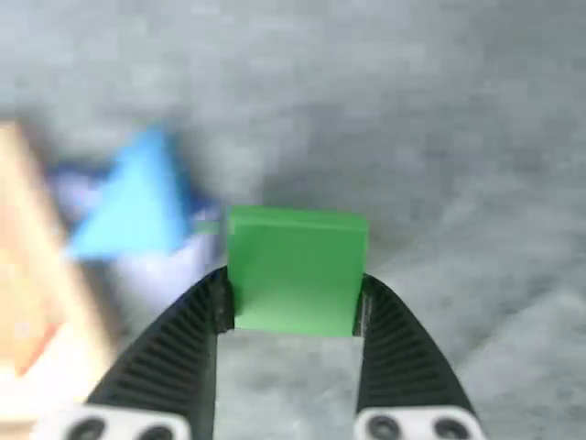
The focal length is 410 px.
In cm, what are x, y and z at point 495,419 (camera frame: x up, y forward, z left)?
(-7.3, 15.2, -7.1)

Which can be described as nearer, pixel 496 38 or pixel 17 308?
pixel 496 38

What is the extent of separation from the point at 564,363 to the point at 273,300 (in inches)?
4.17

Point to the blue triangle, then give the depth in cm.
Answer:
[129, 206], 11.0 cm

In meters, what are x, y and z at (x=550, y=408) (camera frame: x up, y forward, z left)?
(-0.068, 0.150, -0.090)

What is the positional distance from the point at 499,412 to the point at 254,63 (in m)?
0.145

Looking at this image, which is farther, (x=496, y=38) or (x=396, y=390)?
(x=496, y=38)

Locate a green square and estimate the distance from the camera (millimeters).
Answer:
(295,266), 111 millimeters

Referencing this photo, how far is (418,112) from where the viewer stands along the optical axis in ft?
0.372

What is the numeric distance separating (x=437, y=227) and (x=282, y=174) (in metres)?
0.050

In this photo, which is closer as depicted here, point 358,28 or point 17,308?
point 358,28

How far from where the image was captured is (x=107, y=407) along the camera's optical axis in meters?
0.075

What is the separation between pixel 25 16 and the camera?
0.106 m

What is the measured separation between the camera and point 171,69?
0.362ft

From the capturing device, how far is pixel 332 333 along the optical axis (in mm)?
117

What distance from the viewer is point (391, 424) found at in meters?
0.074

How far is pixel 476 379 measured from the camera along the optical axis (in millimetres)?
146

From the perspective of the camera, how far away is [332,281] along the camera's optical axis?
111 mm

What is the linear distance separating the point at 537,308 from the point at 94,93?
5.86 inches
